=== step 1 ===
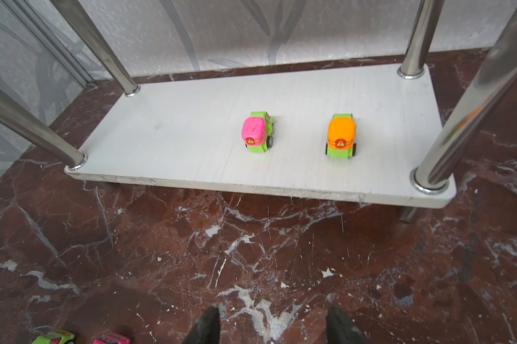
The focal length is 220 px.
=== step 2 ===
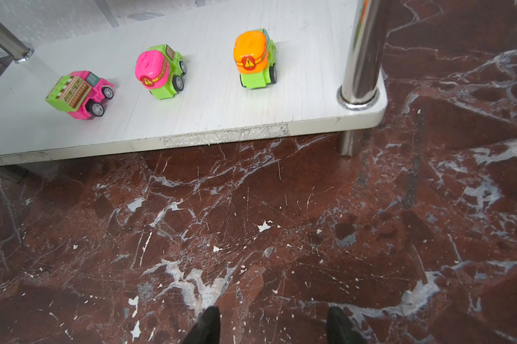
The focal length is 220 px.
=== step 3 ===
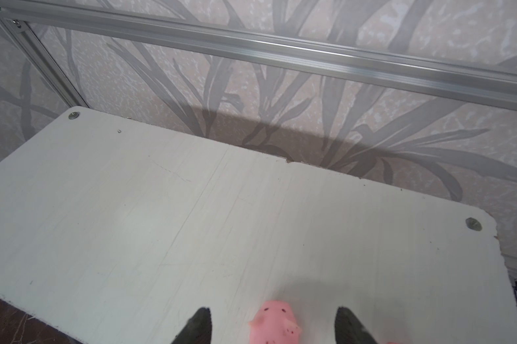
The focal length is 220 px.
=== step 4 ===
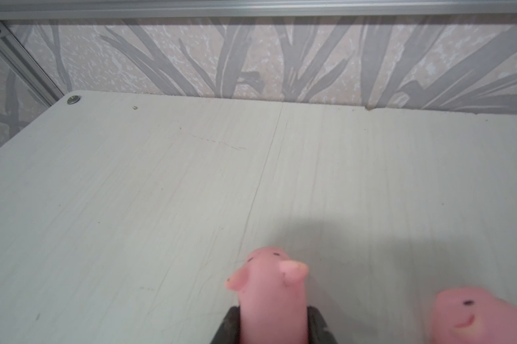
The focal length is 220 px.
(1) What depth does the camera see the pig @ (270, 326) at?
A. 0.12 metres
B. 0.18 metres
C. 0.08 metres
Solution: C
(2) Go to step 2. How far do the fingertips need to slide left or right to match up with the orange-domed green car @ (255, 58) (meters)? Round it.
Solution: 0.01 metres to the left
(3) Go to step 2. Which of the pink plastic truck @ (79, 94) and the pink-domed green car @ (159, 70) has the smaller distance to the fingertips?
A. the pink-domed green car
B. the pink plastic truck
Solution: A
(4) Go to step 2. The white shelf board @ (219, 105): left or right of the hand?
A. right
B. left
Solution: B
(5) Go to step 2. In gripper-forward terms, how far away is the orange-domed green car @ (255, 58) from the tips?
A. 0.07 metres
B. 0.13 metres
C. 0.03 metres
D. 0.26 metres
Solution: B
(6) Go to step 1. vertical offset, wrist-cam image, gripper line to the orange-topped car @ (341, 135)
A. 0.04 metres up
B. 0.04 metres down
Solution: A
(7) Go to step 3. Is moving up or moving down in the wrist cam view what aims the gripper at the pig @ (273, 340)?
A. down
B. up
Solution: A
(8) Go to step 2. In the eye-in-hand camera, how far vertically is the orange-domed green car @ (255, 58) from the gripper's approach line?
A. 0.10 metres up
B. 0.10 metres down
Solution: A
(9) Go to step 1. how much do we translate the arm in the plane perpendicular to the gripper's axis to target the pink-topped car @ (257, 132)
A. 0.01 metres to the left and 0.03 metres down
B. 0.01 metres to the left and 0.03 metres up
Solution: B
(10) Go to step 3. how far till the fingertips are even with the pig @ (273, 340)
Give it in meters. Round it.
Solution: 0.02 metres
